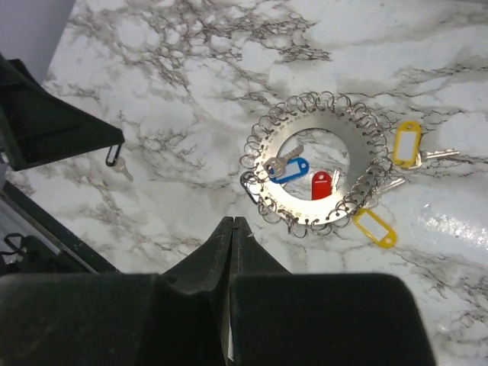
<question>If the photo were cut along a vertical line running between the yellow tag @ [370, 224] and the silver key @ [277, 163], which piece would hold the yellow tag @ [370, 224], the right or left one?</question>
<answer>Right</answer>
<question>Which is horizontally closer to the image's right edge, the silver key @ [277, 163] or the yellow tag @ [370, 224]?</question>
<answer>The yellow tag</answer>
<question>Does the left side of the frame lie nearer to the red tag @ [321, 179] than the right side does?</question>
<answer>No</answer>
<question>If a level laser beam moves downward across the image from its top, which of the yellow tag @ [370, 224] or the silver key @ [277, 163] does it cross first?</question>
<answer>The silver key</answer>
